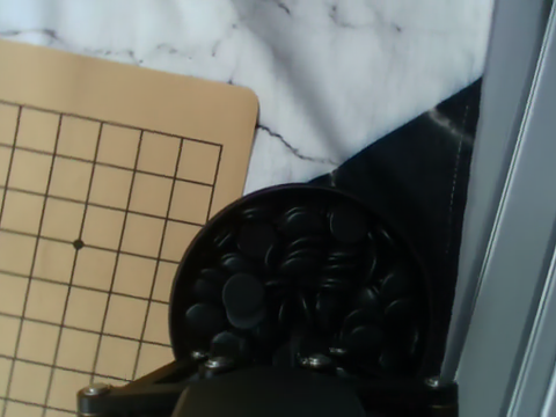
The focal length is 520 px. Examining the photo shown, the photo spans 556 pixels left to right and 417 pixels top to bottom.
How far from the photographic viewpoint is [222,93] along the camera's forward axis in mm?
295

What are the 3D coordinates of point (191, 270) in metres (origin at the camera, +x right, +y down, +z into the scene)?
(-0.042, 0.030, 0.253)

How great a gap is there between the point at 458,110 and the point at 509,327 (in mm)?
130

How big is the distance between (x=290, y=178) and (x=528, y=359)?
0.580 ft

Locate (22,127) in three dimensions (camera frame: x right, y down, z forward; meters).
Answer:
(-0.142, -0.045, 0.293)

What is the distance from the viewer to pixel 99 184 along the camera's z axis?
0.970ft

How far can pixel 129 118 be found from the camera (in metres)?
0.294

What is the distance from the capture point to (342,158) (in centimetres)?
29.7

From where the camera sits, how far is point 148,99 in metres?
0.294

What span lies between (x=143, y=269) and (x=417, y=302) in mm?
151

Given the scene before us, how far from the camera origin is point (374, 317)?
263mm

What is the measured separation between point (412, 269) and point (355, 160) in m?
0.071

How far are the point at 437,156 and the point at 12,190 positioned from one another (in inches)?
9.46

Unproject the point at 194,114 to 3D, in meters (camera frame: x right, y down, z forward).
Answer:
(-0.047, -0.053, 0.295)

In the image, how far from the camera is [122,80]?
0.293 m

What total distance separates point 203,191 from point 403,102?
12.5cm

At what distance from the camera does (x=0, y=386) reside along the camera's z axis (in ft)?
0.977

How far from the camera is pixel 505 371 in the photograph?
311 millimetres
